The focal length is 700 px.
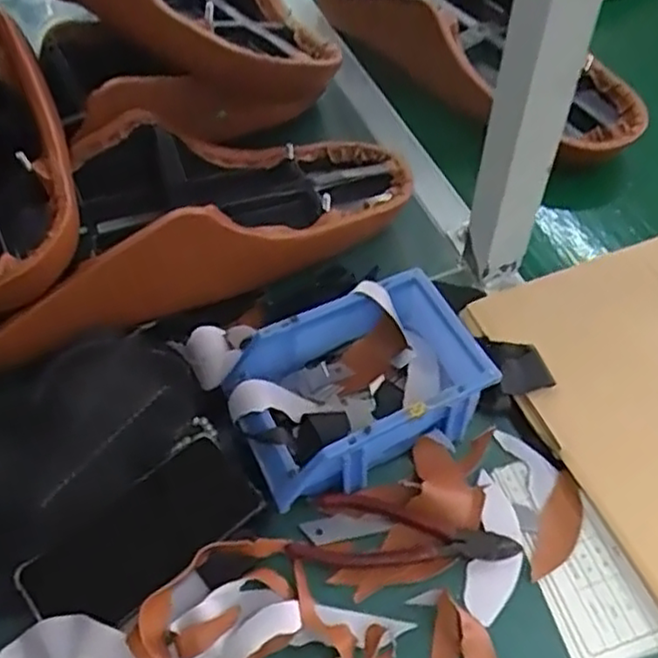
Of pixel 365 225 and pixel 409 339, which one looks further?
pixel 365 225

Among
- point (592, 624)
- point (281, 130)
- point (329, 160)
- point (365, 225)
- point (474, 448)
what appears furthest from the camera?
point (281, 130)

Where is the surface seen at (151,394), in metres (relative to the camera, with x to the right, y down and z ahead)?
(-0.133, 0.049, 0.522)

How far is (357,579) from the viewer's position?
1.614 feet

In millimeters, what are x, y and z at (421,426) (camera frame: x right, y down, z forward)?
(67, 71, 509)

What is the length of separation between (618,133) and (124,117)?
1.679 ft

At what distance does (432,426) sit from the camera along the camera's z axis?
0.528m

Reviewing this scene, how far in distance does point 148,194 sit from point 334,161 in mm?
194

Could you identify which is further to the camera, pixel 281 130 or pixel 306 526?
pixel 281 130

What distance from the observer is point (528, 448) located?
1.794 ft

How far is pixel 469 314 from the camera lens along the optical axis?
0.623m

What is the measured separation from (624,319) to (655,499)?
0.510 ft

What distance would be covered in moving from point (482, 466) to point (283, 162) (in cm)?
37.1

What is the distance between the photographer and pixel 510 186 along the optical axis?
562 mm

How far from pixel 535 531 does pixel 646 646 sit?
9.8 centimetres

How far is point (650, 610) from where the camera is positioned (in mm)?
479

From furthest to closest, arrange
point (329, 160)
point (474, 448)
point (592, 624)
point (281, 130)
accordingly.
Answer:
1. point (281, 130)
2. point (329, 160)
3. point (474, 448)
4. point (592, 624)

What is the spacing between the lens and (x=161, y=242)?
1.766 ft

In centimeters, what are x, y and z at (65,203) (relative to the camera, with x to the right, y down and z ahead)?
(-19.5, -9.3, 51.6)

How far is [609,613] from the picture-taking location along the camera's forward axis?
478mm

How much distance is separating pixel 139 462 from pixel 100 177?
0.293 metres

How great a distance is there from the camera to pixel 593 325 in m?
0.595

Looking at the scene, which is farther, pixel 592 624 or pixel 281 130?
pixel 281 130
